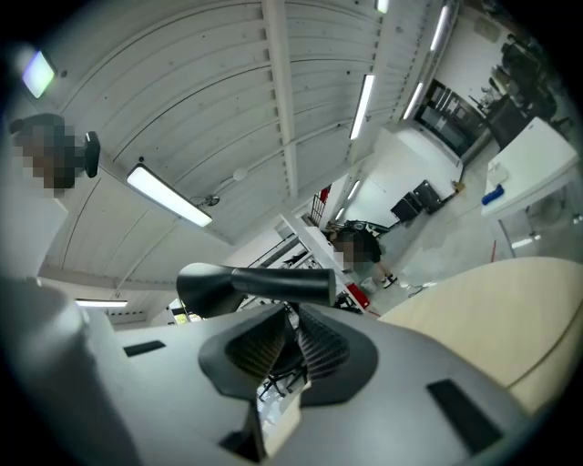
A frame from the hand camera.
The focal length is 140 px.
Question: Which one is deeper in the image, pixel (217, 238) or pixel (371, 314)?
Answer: pixel (217, 238)

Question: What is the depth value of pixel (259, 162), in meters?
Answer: 1.9

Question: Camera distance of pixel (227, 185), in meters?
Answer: 1.9

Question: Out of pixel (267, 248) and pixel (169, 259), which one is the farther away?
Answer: pixel (267, 248)

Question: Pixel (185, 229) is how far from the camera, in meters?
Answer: 1.9

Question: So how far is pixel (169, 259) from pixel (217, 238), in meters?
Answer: 1.1

